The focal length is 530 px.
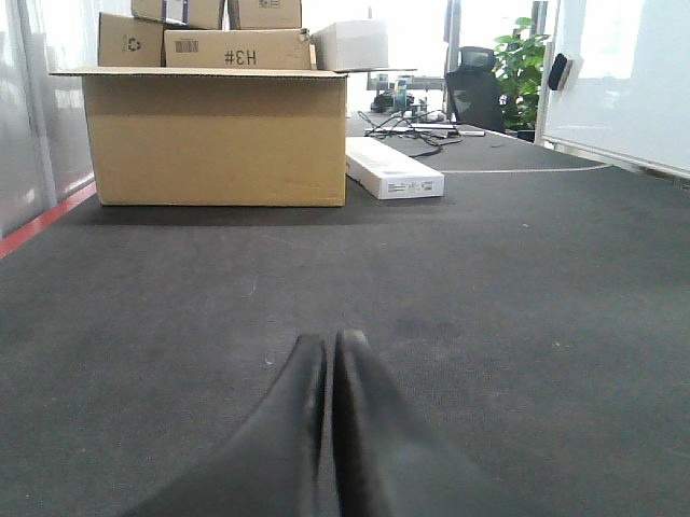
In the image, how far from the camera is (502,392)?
0.442 meters

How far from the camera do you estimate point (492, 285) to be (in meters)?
0.656

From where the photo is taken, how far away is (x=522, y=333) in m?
0.541

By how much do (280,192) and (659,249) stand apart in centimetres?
62.0

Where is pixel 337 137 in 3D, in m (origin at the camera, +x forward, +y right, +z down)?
(0.959, 0.004, -0.176)

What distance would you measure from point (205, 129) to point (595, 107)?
1174 millimetres

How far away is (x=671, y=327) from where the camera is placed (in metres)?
0.555

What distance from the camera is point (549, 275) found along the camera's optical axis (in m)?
0.694

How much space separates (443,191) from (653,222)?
0.373 m

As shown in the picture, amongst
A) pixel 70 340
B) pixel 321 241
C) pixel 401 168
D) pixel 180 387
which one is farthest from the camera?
pixel 401 168

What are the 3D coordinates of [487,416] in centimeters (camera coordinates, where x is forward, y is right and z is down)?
(41.3, 11.7, 14.0)

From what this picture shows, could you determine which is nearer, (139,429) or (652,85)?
(139,429)

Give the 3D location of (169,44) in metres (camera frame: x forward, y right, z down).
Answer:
(0.951, -0.295, -0.338)

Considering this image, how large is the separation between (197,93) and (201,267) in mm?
360

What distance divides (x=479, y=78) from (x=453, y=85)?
0.560 ft

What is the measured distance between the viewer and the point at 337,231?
0.865m

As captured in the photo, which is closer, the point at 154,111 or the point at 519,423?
the point at 519,423

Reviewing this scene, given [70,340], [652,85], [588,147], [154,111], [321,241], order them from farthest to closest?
[588,147]
[652,85]
[154,111]
[321,241]
[70,340]

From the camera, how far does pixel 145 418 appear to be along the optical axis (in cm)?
40.6

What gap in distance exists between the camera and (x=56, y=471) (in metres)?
0.353

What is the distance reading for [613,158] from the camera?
1.469 metres

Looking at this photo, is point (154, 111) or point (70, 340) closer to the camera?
point (70, 340)

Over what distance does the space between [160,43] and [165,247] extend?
413mm
